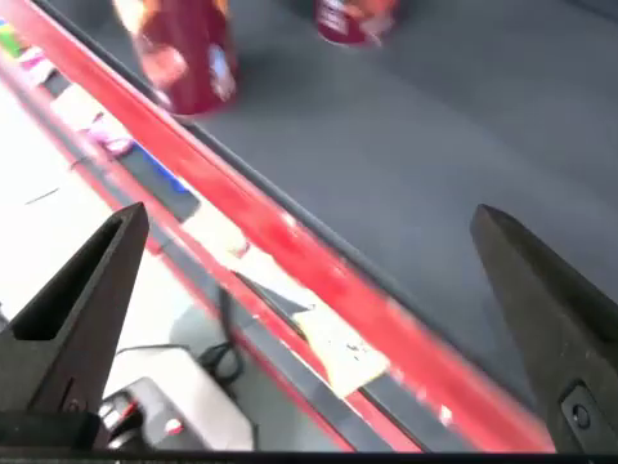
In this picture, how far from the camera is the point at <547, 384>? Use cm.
Roughly 9.4cm from the viewpoint.
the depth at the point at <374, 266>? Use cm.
It's roughly 23.9cm from the lens.
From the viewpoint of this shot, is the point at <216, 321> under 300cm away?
yes
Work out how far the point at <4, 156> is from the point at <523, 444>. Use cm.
Around 167.2cm.
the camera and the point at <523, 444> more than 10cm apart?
yes
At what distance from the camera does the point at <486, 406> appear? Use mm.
The camera is 224mm from the point at <486, 406>.
